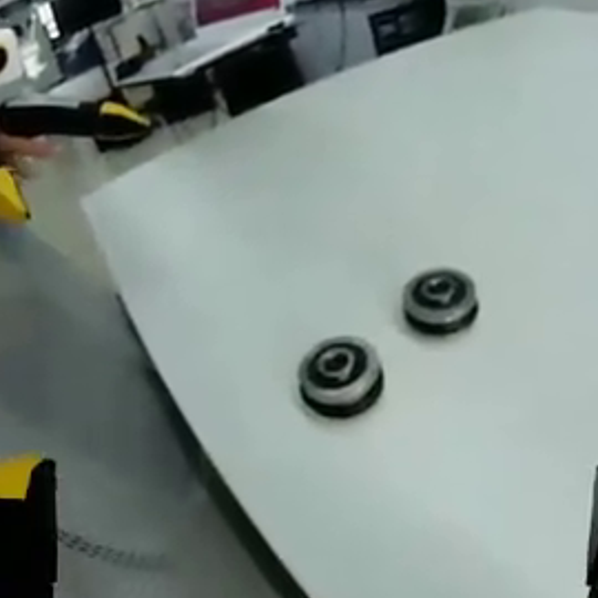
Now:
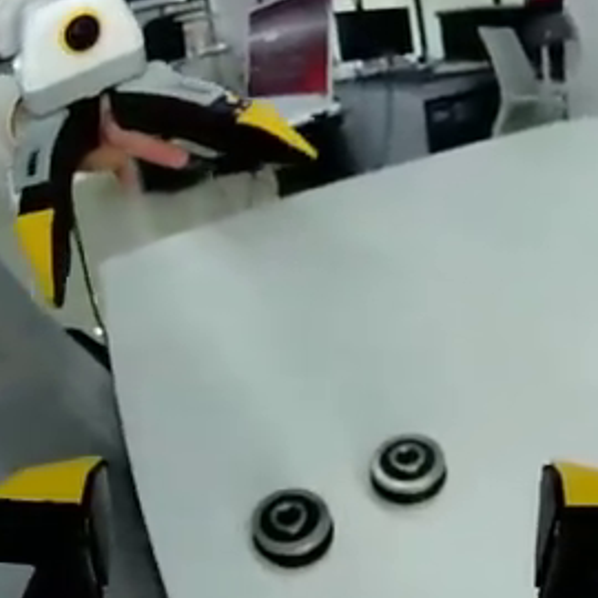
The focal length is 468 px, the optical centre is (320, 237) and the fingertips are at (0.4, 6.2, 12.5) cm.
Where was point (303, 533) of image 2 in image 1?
[353, 377]
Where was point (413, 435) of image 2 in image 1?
[441, 268]
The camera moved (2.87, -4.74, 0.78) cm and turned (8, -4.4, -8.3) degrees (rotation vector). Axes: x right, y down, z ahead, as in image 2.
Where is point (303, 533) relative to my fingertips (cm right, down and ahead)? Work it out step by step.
Match in image 1: (353, 377)
Lens distortion: too large to triangulate
Depth by eye ≈ 20.1 cm
Right of the camera ≈ -0.8 cm
Down from the camera ≈ 14.8 cm
From the fingertips = (right, down, depth) - fingertips = (-0.8, 14.8, 20.1) - (0.4, 6.2, 12.5) = (-1.2, 8.6, 7.6) cm
If I closed now, would that point be between the fingertips? no
